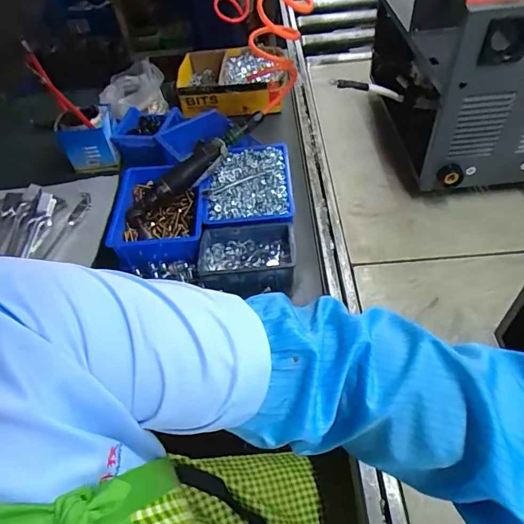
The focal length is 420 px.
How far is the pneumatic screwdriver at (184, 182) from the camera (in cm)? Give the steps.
Opposite edges: (258, 112), (139, 238)
True size across the line of sight ≈ 30.1 cm
Size in the image = √((258 − 139)² + (238 − 112)²) = 173 px
Distance from the camera = focal length × true size ÷ size in the image = 420 × 30.1 ÷ 173 = 73.1 cm
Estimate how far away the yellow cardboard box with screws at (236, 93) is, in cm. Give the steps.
Opposite edges: (175, 84), (283, 76)
True size across the line of sight ≈ 25.9 cm
Size in the image = √((283 − 175)² + (84 − 76)²) = 108 px
Distance from the camera = focal length × true size ÷ size in the image = 420 × 25.9 ÷ 108 = 100.7 cm
